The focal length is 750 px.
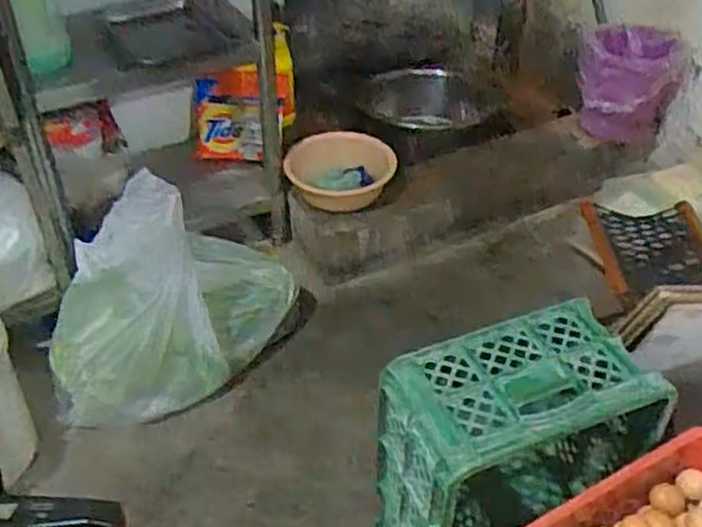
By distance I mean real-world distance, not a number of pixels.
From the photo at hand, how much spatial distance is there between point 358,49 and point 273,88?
0.392m

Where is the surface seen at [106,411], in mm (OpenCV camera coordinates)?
(-519, 313, 1591)

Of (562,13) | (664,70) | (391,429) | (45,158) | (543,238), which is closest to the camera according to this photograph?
(391,429)

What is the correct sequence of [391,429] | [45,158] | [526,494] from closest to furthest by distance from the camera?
[391,429] → [526,494] → [45,158]

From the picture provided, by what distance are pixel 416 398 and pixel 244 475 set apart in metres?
0.831

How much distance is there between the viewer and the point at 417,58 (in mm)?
2303

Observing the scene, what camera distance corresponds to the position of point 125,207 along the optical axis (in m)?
1.472

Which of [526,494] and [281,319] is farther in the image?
[281,319]

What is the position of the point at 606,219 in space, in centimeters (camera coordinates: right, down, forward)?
(59.6, -10.2, 174.8)

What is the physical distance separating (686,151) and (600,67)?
42.5 centimetres

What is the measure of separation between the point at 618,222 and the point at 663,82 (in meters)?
0.732

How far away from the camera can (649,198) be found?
82.12 inches

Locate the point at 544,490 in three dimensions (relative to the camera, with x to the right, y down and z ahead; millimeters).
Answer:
(307, 361, 1192)

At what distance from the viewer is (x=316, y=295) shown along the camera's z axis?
208.0cm

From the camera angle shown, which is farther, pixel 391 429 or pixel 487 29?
pixel 487 29

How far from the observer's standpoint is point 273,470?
1.648 meters

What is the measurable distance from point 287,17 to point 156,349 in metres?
0.957

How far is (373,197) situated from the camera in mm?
1935

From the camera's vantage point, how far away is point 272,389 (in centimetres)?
176.4

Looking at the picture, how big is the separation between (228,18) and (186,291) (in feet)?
2.410

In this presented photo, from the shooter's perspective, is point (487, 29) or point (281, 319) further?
point (487, 29)

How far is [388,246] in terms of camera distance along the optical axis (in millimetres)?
2013

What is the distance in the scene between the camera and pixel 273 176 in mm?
1963
